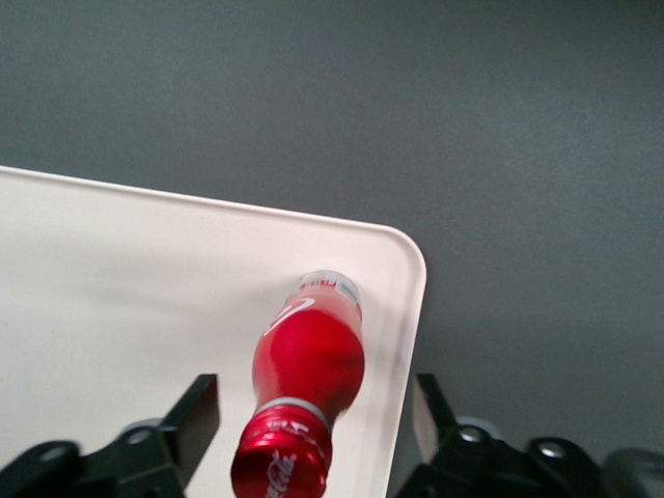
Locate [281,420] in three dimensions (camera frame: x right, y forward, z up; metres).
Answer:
(-0.016, 0.118, -0.051)

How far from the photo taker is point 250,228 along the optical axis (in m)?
0.292

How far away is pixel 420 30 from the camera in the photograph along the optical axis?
0.278 m

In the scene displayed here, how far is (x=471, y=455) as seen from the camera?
3.61 inches

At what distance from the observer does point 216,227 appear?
0.958 ft

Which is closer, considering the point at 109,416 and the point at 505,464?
the point at 505,464

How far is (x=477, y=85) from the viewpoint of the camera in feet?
0.925

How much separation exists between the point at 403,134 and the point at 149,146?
18.2cm

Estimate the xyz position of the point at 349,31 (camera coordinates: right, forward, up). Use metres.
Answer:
(0.009, 0.278, 0.153)

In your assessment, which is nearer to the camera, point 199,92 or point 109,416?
point 199,92

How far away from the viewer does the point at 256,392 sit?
0.498ft

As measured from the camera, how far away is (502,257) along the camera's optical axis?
29.5cm

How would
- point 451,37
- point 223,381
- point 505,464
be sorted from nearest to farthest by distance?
point 505,464
point 451,37
point 223,381

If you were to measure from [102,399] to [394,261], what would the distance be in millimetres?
249

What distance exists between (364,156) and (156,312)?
0.635 ft

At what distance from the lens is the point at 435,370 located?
30.4 centimetres

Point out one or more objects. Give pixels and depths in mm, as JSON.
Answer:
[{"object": "coke bottle", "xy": [304, 385], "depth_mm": 141}, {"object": "tray", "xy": [114, 292], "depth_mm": 298}]

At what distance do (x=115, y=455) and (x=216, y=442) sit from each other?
0.783 ft
